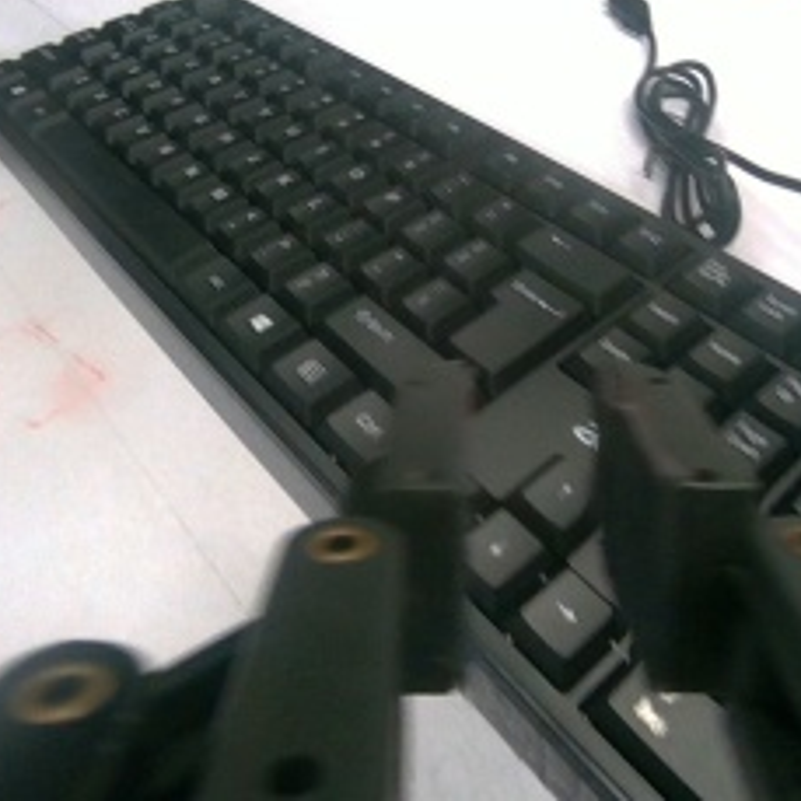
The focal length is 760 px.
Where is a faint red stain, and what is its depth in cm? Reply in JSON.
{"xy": [19, 369], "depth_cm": 22.1}
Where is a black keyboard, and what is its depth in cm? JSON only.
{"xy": [355, 239], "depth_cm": 22.2}
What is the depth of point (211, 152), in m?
0.259
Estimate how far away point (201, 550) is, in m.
0.178
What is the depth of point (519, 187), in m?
0.240
